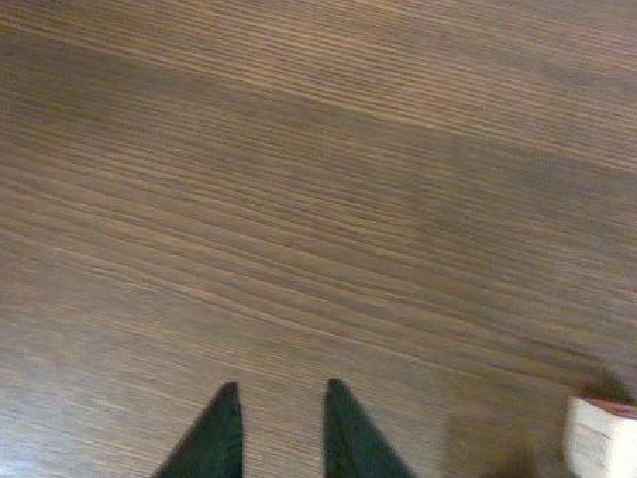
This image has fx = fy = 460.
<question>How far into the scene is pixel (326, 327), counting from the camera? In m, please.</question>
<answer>0.207</answer>
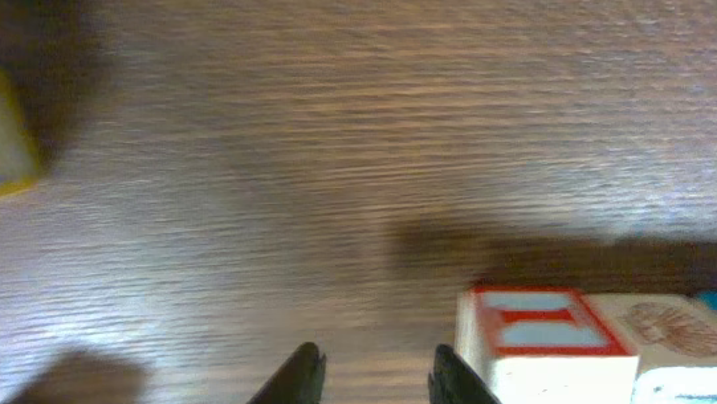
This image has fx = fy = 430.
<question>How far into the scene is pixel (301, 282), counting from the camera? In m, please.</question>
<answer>0.114</answer>
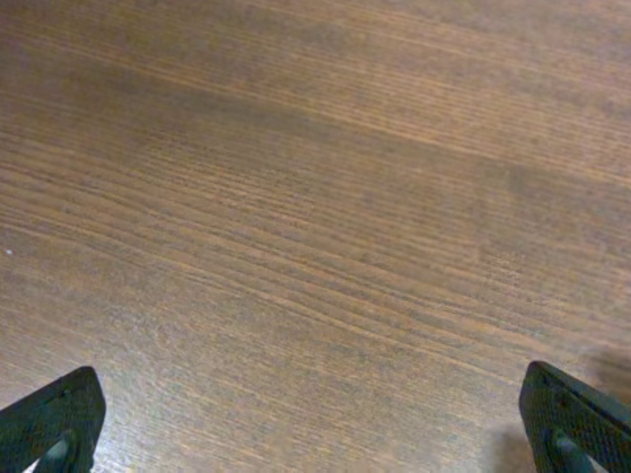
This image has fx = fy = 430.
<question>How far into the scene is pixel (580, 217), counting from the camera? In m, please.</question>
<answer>0.209</answer>
